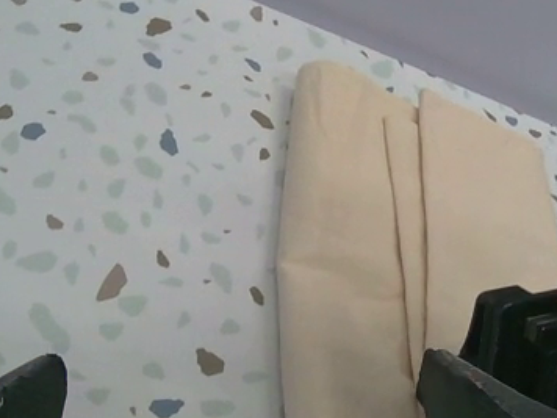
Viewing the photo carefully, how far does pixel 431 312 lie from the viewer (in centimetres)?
40.0

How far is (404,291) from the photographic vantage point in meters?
0.406

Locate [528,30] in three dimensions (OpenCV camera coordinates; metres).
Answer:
(0.236, -0.168, 0.590)

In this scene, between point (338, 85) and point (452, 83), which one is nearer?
point (338, 85)

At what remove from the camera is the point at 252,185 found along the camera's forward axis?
439 mm

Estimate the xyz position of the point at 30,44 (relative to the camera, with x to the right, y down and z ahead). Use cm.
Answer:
(-16.6, -10.9, 41.6)

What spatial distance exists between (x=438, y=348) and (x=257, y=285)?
0.124m

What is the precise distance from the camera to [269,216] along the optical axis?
0.431 m

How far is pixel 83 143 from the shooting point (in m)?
0.395

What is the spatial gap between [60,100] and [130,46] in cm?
7.9

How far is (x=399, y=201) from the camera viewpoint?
0.442m

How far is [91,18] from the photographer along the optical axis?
453 mm

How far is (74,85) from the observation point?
41.6 centimetres

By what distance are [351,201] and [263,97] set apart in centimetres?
12.1

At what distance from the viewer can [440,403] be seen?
13.1 centimetres

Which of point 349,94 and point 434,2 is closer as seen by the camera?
point 349,94

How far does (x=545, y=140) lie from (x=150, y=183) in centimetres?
44.6

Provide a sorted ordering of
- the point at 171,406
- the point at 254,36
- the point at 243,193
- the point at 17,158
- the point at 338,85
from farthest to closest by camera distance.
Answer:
the point at 254,36 > the point at 338,85 > the point at 243,193 > the point at 17,158 > the point at 171,406

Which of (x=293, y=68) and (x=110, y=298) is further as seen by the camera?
(x=293, y=68)

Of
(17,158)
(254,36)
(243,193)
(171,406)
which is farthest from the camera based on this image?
(254,36)

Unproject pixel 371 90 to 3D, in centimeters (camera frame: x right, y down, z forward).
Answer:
(7.4, -9.3, 49.1)

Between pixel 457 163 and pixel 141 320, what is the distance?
281 mm

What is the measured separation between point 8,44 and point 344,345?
0.293 meters
